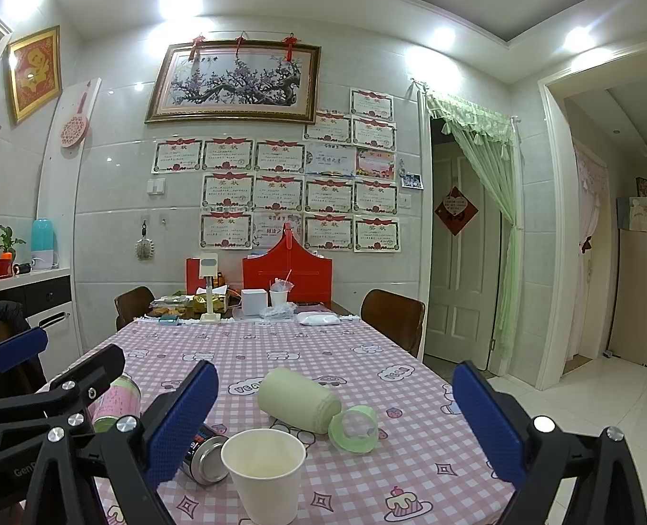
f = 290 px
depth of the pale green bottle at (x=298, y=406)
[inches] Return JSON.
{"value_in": 14}
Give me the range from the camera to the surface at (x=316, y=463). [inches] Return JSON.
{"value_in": 12}
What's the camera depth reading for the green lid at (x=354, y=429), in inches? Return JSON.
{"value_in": 14}
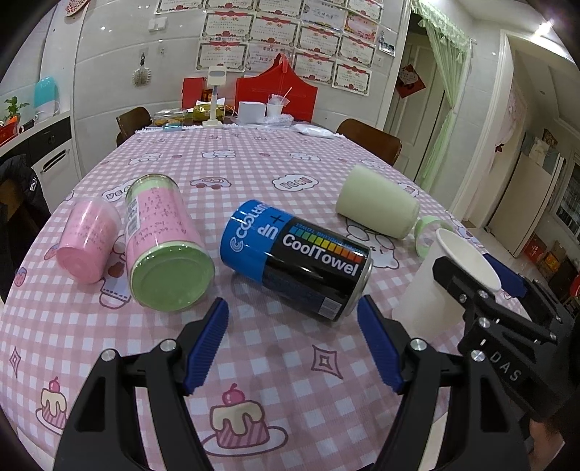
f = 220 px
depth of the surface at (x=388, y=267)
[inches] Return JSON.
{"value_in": 10}
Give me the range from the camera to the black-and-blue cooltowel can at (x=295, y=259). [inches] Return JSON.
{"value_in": 6}
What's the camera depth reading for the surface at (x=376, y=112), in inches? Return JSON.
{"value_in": 53}
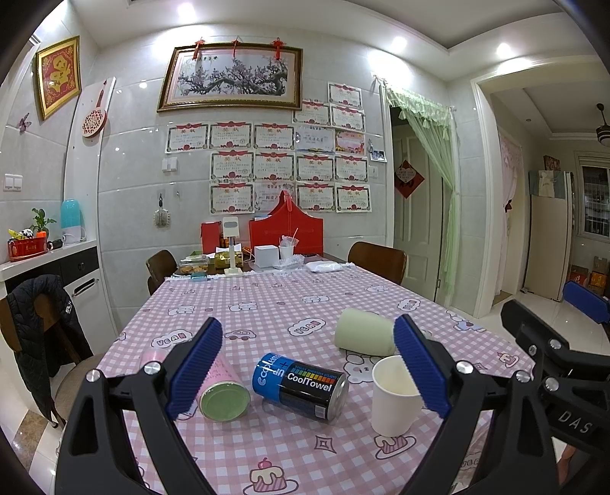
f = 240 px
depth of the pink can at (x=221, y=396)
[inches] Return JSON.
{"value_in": 9}
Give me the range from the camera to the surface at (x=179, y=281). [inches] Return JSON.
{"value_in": 32}
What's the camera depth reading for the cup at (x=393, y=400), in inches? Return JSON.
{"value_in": 7}
